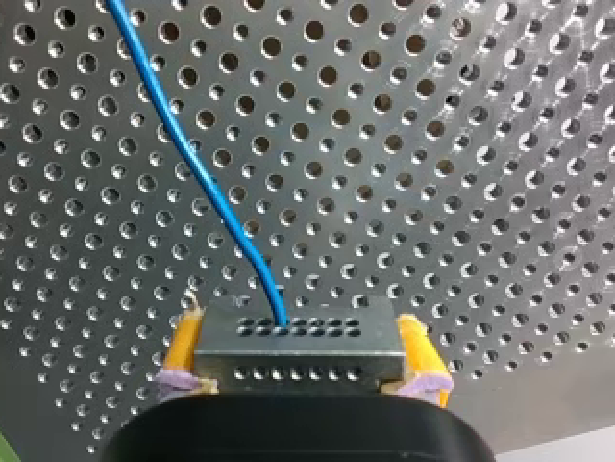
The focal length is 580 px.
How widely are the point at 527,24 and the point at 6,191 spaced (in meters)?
0.257

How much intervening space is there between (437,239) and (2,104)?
220 mm

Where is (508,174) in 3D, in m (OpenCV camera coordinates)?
(0.098, -0.028, 0.287)

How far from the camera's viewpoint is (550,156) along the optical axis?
0.939 feet

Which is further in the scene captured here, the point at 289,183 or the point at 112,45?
the point at 289,183

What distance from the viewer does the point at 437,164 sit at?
29.1 centimetres

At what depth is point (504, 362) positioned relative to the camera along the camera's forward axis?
33.7cm

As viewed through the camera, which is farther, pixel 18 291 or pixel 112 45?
pixel 18 291

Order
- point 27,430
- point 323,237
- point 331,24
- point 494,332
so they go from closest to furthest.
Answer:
point 331,24
point 323,237
point 494,332
point 27,430

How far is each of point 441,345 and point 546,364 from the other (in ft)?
0.210

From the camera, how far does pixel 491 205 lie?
29.4 cm

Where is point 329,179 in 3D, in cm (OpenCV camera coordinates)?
(1.1, -2.5, 28.7)

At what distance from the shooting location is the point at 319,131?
276 millimetres

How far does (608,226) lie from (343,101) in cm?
15.1

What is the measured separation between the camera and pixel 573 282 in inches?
12.38

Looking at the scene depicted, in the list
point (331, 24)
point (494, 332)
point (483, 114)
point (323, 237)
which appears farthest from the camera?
point (494, 332)

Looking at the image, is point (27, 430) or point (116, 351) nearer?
point (116, 351)

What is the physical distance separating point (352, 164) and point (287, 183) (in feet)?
0.110

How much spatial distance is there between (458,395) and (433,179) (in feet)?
0.460

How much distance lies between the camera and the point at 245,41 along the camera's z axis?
0.848 feet

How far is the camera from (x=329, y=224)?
0.297 metres

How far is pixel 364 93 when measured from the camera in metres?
0.269

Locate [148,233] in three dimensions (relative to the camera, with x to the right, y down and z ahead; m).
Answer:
(-0.082, 0.002, 0.297)
